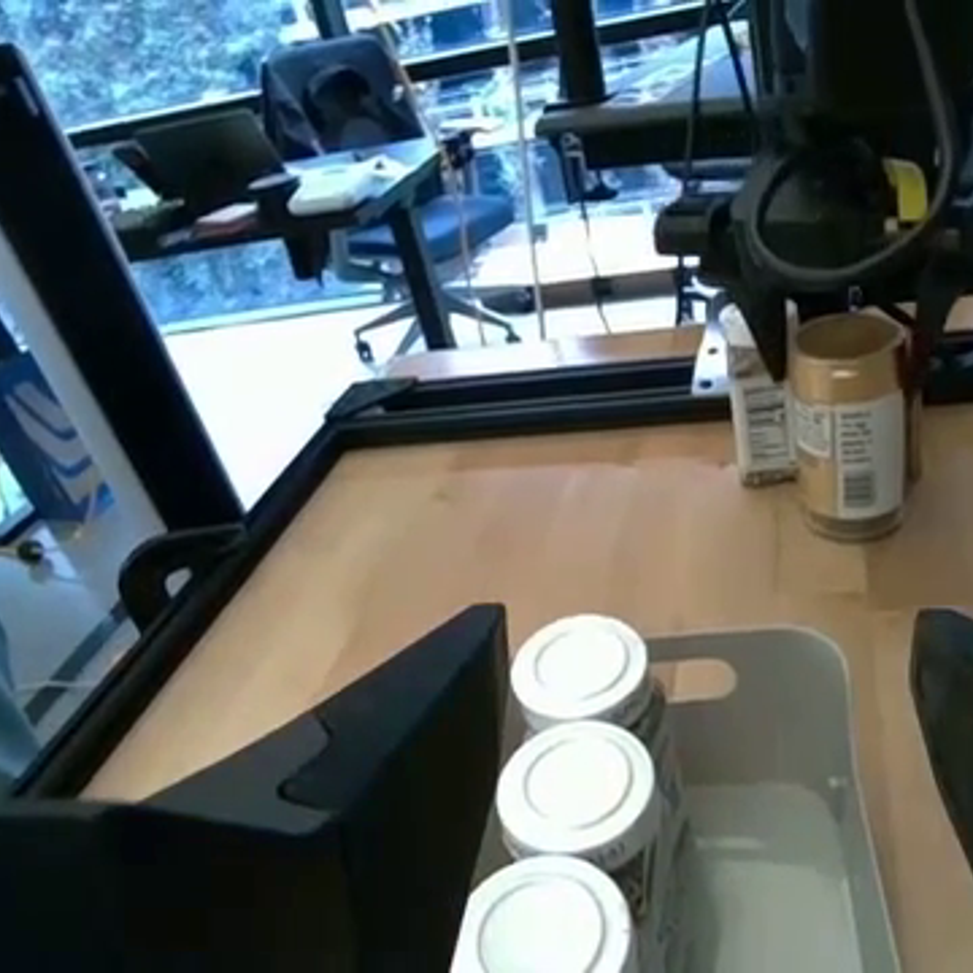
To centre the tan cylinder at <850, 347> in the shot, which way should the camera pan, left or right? right
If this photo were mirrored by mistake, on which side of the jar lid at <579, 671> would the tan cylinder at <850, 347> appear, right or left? left
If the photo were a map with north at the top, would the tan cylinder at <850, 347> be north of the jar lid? yes
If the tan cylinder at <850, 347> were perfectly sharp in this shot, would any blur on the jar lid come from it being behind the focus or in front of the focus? in front of the focus
